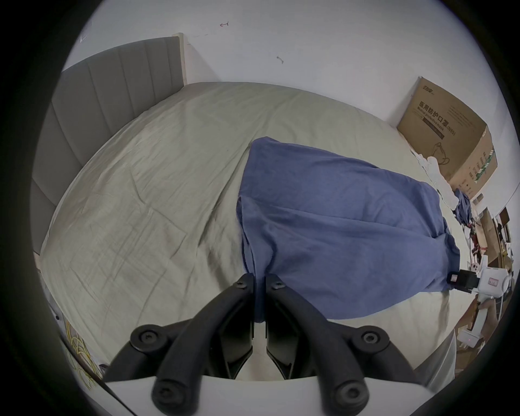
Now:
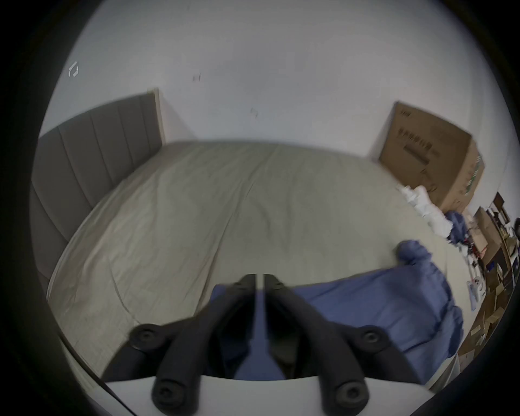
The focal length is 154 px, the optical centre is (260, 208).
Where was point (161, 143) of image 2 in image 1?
[183, 84]
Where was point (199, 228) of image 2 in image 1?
[229, 133]
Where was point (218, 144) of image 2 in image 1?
[242, 84]
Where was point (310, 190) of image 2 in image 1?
[332, 125]
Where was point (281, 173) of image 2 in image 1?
[305, 109]
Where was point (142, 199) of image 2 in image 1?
[169, 118]
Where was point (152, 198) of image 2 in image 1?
[179, 117]
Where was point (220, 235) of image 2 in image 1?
[250, 139]
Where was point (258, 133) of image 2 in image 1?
[282, 79]
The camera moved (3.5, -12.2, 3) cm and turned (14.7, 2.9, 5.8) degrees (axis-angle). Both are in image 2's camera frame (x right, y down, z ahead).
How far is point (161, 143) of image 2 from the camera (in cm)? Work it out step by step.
In image 1: (183, 84)
Lens distortion: too large to triangulate
Estimated depth ≈ 77.3 cm
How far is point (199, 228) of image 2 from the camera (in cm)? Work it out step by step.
In image 1: (229, 133)
Lens distortion: too large to triangulate
Estimated depth ≈ 32.7 cm
